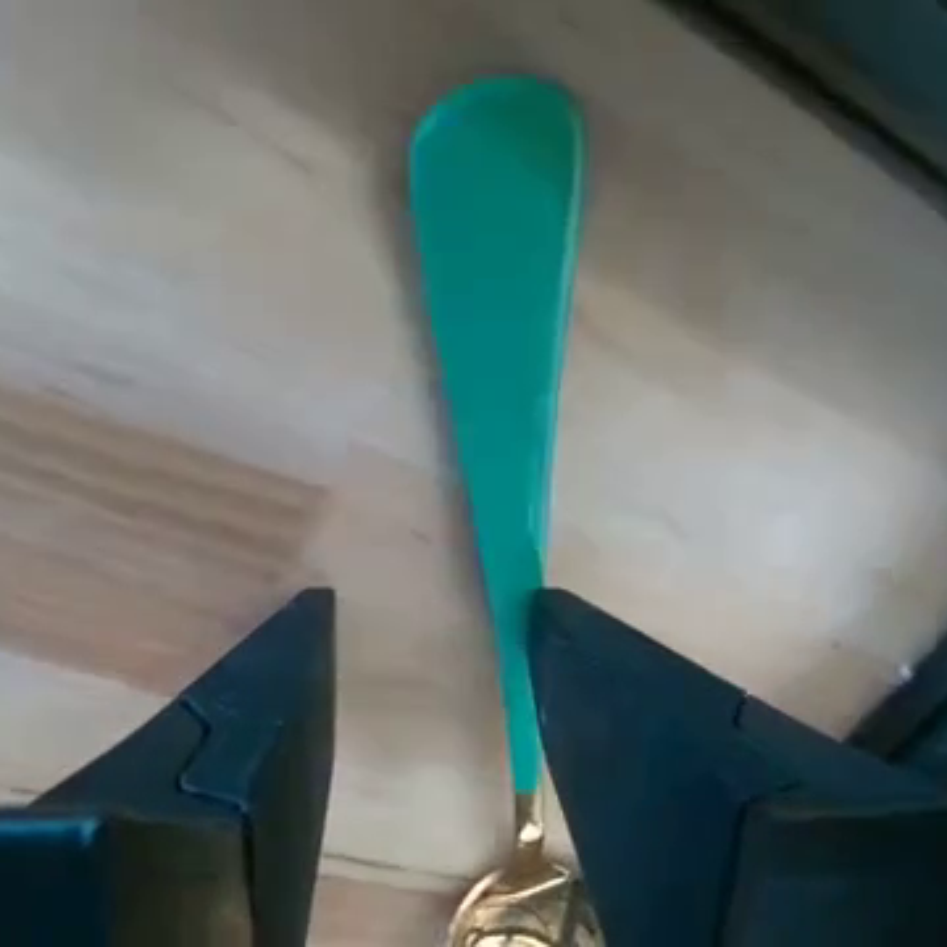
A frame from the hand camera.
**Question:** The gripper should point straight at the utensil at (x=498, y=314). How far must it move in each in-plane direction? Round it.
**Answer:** Right by 0.00m, up by 0.04m.

